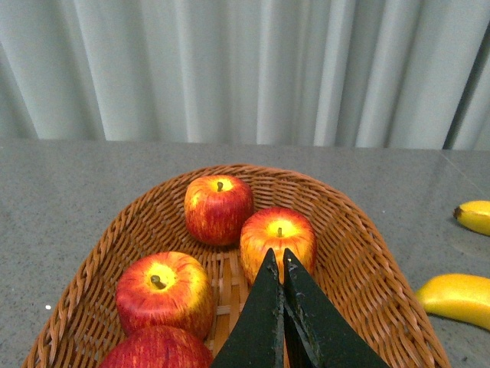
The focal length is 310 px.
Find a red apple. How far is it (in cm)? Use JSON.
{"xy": [276, 228], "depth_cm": 26.0}
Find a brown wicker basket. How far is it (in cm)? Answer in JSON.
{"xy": [357, 274], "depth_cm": 25.2}
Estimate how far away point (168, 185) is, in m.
0.333
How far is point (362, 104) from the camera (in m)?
0.568
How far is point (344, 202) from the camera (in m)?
0.303
